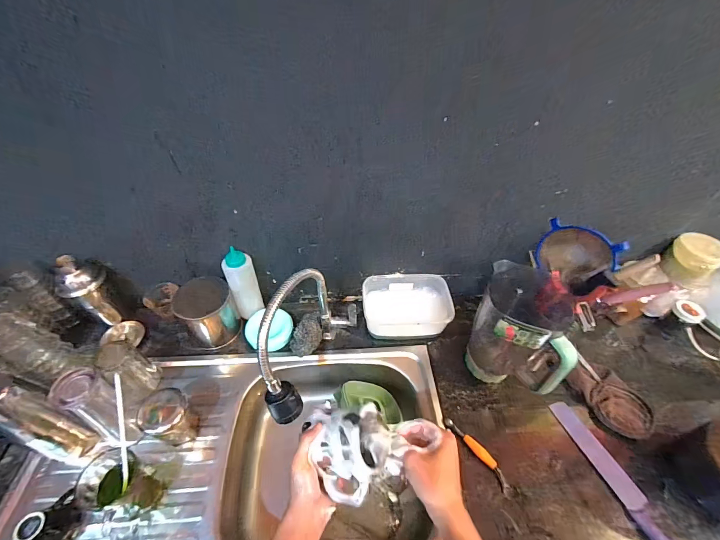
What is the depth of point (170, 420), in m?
0.531
